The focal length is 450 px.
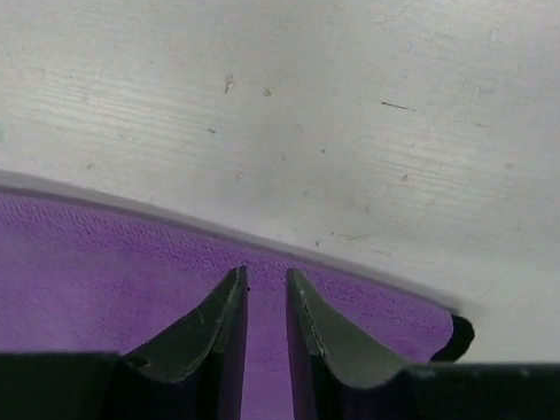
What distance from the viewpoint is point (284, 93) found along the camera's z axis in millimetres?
174

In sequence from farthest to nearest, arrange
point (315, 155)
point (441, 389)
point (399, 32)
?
point (315, 155), point (399, 32), point (441, 389)

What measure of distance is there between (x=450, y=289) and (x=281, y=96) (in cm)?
11.4

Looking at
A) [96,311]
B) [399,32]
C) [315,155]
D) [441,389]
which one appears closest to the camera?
[441,389]

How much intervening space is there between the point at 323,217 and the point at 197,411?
0.499 ft

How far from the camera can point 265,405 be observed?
0.775 feet

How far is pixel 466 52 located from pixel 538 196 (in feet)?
0.22

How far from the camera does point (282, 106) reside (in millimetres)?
176

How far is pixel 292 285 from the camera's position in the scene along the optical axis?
124 mm

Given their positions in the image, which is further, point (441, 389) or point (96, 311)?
point (96, 311)

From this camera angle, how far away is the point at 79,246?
204mm

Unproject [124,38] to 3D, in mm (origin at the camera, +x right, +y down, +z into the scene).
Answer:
(-59, -65, 170)

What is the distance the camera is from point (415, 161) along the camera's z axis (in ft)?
0.59

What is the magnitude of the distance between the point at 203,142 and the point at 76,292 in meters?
0.10

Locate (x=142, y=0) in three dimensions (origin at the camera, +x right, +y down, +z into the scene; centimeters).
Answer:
(-5.0, -7.6, 16.4)

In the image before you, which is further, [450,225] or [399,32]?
[450,225]

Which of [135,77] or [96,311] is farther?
[96,311]

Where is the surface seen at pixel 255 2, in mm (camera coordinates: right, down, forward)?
(-9, -73, 161)

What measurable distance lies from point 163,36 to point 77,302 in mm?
138

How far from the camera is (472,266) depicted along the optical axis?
0.20 metres

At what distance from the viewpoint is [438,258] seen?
0.650 feet

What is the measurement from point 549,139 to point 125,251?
7.18 inches

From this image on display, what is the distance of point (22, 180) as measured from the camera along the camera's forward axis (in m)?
0.20
